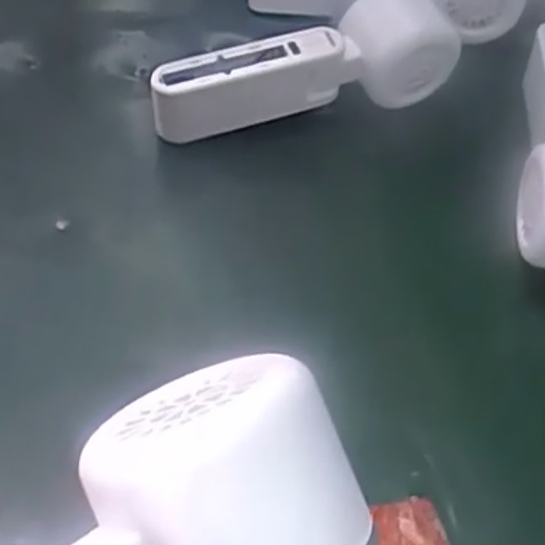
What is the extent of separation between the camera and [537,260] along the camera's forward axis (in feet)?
1.25

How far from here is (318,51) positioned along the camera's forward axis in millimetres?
421

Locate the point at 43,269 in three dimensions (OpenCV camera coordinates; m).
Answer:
(-0.104, -0.001, 0.379)

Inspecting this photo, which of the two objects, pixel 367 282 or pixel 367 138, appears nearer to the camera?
pixel 367 282

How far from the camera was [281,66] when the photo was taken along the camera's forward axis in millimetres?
416

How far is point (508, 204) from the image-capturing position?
15.17 inches

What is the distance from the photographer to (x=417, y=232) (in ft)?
1.32

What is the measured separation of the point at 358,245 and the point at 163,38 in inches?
7.12

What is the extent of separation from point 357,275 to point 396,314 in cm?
2.8

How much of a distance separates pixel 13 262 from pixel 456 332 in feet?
0.66

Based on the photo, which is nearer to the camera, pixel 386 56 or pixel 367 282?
pixel 367 282

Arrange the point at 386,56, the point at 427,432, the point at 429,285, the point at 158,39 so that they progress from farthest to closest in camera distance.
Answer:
the point at 158,39 > the point at 386,56 > the point at 429,285 > the point at 427,432

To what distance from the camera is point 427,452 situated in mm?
333

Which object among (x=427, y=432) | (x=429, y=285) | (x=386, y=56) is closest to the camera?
(x=427, y=432)

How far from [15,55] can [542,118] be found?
0.28 meters

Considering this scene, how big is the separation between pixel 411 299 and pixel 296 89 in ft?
0.41

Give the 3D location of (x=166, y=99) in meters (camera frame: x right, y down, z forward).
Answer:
(-0.052, -0.085, 0.410)

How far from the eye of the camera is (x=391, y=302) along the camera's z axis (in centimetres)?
38.9

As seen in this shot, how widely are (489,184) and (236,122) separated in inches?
5.24

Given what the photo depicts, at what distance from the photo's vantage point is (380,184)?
423mm

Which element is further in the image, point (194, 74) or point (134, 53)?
point (134, 53)

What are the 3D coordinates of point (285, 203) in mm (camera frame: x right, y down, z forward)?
(7, -35, 424)

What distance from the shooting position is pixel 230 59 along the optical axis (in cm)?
41.3
